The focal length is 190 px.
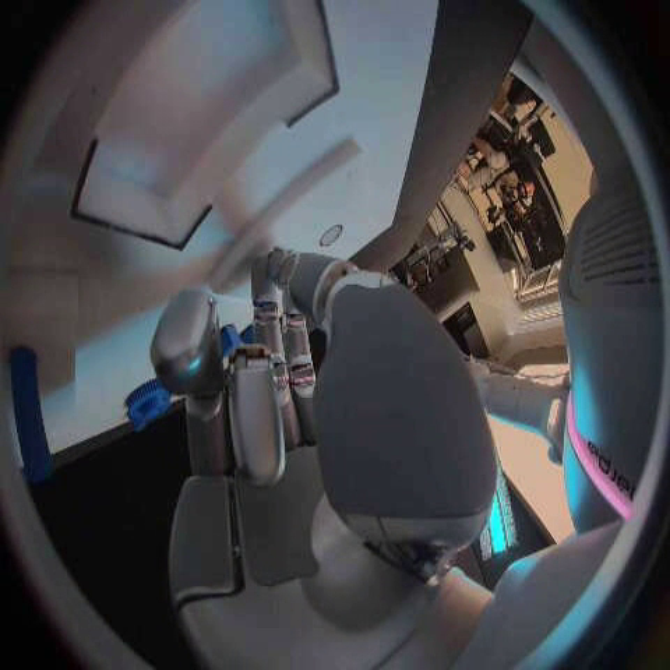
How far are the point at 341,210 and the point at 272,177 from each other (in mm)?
70

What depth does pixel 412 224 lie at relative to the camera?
0.982 ft

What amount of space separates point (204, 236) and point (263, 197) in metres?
0.032

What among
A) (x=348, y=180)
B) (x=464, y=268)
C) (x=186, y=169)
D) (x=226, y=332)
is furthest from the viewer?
(x=464, y=268)

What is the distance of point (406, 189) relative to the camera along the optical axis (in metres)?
0.171

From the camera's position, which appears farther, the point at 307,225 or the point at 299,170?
the point at 307,225

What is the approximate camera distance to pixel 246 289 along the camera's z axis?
0.442ft

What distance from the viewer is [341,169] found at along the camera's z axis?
93mm

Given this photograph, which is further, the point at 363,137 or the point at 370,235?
the point at 370,235

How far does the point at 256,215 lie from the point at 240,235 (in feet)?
0.041

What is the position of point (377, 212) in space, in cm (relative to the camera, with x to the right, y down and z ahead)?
(4.8, -9.8, 17.1)

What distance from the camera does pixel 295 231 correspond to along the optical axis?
11.4 cm

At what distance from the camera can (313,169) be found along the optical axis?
0.081 m

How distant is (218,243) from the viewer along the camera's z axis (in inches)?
3.27

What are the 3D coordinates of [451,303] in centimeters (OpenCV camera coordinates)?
(96.1, -19.7, 129.9)

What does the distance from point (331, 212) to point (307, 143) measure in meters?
0.058

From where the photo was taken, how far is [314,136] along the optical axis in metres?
0.065

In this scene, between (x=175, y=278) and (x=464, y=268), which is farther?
(x=464, y=268)

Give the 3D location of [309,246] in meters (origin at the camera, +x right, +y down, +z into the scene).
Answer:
(-0.016, -0.056, 0.142)

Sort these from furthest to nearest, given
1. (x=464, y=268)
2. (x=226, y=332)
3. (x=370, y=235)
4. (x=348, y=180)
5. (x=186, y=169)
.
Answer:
1. (x=464, y=268)
2. (x=370, y=235)
3. (x=226, y=332)
4. (x=348, y=180)
5. (x=186, y=169)

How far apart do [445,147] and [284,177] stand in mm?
173

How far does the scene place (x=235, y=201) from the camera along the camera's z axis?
0.069 meters

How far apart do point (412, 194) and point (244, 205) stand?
0.658ft
